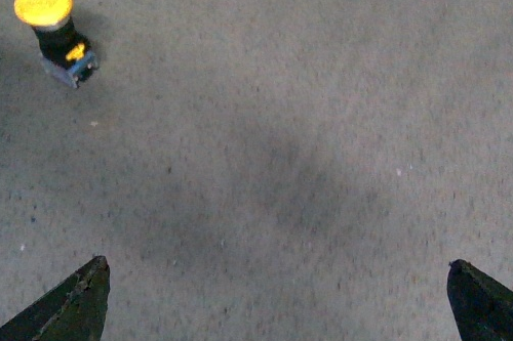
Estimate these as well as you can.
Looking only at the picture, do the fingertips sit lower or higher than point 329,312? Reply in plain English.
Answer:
The fingertips are higher in the picture.
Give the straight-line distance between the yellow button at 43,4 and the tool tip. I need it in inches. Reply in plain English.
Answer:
The gap between the jaw tips and the yellow button at 43,4 is about 10.5 in.
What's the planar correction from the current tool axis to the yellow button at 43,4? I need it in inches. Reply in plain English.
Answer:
The sideways and vertical offset from the gripper's axis to the yellow button at 43,4 is 5.7 in to the left and 1.4 in up.
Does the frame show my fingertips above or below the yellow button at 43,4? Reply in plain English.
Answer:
The fingertips appear below the yellow button at 43,4 in the frame.
